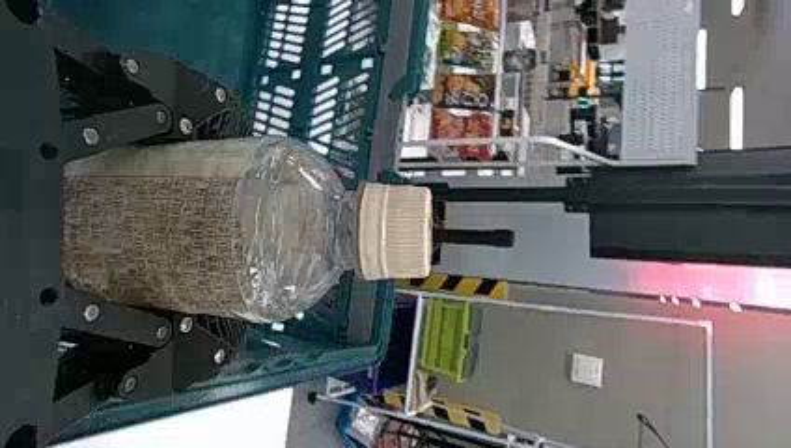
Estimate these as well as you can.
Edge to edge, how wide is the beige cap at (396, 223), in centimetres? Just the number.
2.4
